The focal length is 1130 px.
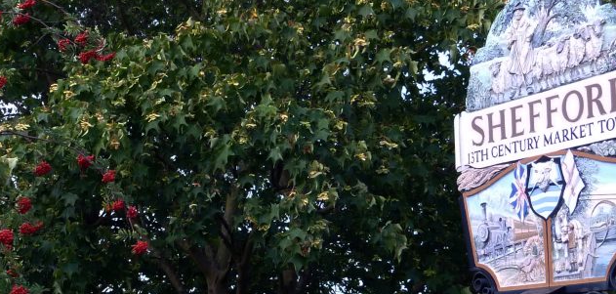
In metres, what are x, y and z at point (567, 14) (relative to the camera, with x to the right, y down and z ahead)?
(1.90, -0.97, 8.43)

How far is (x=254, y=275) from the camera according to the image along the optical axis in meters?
13.4

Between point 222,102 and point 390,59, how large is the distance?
1.60 metres

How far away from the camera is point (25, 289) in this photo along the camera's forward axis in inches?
282

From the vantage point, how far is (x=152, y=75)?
10113 mm

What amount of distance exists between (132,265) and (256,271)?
1.93 m

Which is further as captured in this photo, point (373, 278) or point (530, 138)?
point (373, 278)

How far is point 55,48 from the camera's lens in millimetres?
12168

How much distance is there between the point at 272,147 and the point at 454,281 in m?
2.63

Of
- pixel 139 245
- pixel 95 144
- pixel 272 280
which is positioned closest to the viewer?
pixel 139 245

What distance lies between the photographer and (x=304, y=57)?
11.0 meters

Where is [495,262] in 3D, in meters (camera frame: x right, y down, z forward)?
(1.41, 0.87, 8.62)

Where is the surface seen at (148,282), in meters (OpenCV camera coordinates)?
(-1.86, 1.59, 13.19)

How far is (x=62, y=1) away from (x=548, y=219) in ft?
21.5

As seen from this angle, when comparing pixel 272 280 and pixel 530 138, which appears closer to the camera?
pixel 530 138

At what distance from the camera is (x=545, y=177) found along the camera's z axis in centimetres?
830

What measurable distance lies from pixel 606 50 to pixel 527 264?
5.36 feet

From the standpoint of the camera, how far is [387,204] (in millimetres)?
10682

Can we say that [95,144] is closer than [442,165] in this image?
Yes

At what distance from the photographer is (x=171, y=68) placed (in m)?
10.1

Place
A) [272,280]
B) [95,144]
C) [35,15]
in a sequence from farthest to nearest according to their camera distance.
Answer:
1. [272,280]
2. [35,15]
3. [95,144]

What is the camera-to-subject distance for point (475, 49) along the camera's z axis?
10.4m

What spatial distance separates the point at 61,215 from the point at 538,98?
4665 mm
